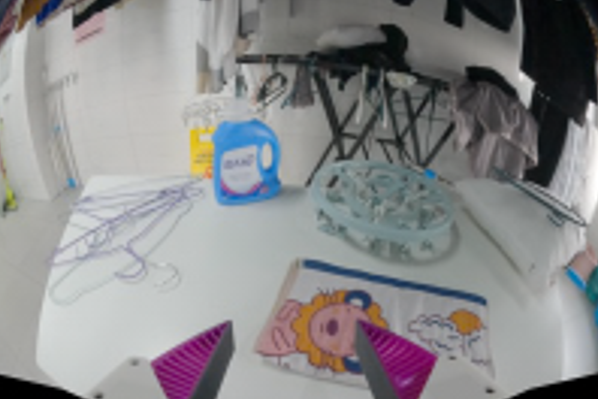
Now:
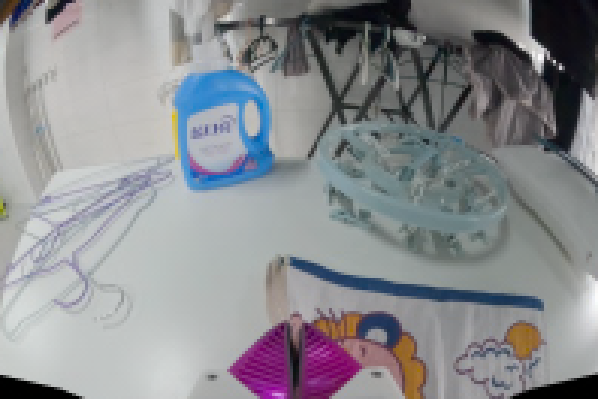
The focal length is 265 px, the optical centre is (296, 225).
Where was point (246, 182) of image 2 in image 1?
[260, 202]
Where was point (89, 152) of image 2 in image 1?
[104, 158]
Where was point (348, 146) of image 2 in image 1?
[338, 179]
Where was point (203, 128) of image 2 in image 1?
[233, 162]
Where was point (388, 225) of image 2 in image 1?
[356, 236]
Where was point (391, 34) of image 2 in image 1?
[384, 77]
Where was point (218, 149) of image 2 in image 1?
[242, 177]
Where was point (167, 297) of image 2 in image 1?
[208, 273]
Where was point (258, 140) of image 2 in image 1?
[270, 172]
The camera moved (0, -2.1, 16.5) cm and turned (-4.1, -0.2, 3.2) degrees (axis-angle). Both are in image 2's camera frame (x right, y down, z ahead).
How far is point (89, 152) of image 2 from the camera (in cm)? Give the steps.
In image 1: (104, 158)
Lens distortion: too large to triangulate
Depth ~ 153.2 cm
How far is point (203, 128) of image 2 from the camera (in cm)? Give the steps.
In image 1: (233, 162)
Lens distortion: too large to triangulate
Depth ~ 35.4 cm
